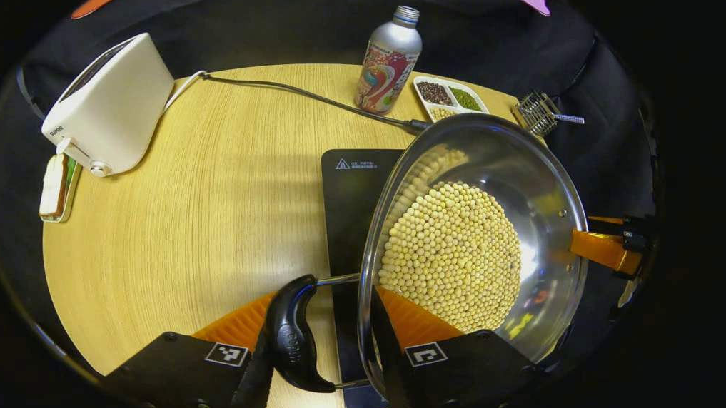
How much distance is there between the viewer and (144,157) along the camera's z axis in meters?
0.19

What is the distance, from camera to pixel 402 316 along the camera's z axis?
0.351 feet

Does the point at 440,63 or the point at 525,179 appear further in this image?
the point at 440,63

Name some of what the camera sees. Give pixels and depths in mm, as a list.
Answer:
- handle (292, 336): 93 mm

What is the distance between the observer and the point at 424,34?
0.32m

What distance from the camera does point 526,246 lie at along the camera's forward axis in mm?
212

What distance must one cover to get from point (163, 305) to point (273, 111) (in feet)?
0.98

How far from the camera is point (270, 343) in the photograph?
8.3cm

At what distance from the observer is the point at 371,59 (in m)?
0.21

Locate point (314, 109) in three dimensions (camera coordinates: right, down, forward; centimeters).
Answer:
(-6.0, -14.0, 26.9)

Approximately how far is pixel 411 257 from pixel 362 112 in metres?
0.21

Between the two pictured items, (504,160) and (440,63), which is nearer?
(504,160)

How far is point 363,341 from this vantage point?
9.5cm

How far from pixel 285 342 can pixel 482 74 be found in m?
0.62

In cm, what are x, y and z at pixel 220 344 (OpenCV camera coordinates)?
(-5.3, 6.5, 6.1)

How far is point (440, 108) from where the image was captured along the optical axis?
0.30 m

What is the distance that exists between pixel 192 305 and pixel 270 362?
15.7 centimetres

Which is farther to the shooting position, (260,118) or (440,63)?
(440,63)
